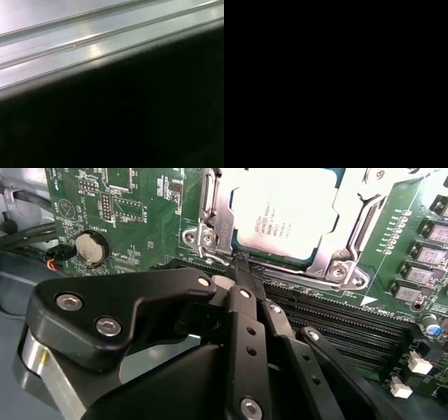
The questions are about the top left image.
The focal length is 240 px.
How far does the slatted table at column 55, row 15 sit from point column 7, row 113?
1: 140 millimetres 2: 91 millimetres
2
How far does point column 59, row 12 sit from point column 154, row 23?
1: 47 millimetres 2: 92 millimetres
2
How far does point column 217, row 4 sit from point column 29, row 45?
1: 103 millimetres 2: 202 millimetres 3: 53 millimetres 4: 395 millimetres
2
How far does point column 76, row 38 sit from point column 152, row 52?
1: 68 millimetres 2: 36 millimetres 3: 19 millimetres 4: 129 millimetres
1
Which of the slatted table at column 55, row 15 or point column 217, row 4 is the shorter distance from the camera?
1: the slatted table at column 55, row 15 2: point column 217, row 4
1
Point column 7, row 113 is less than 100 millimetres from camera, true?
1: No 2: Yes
1
